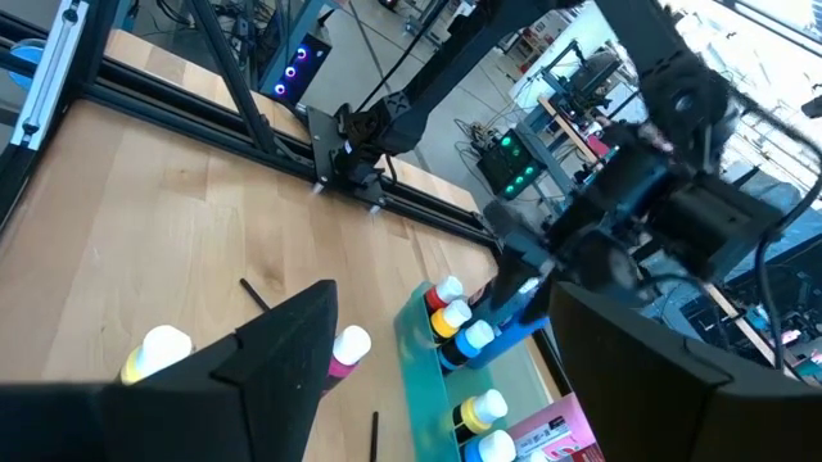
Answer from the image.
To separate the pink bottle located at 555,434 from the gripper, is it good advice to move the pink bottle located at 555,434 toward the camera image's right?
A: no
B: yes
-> B
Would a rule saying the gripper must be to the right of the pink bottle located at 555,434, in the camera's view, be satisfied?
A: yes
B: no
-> B
